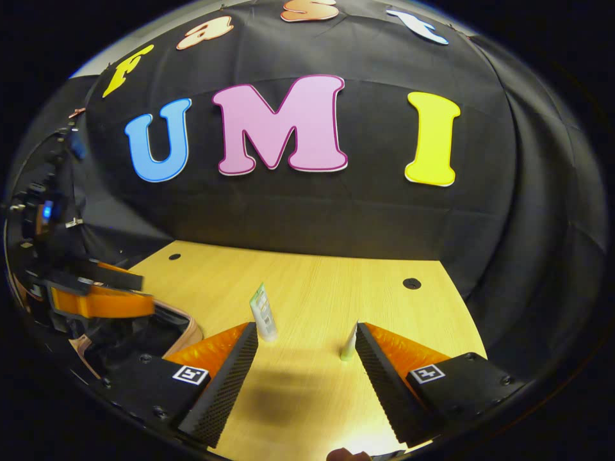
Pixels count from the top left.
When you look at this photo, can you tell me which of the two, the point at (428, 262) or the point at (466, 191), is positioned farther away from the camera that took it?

the point at (428, 262)

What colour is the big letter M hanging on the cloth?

The letter M is pinkish purple.

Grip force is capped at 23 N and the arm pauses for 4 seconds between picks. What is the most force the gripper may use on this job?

The grip force is capped at 23 N.

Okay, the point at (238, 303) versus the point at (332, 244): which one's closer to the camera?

the point at (238, 303)

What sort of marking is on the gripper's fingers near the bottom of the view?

Each finger carries a black and white square marker that looks like a printed code.

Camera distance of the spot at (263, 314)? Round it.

13 inches

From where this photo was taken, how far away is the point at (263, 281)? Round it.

21 inches

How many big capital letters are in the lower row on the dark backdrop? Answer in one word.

Three

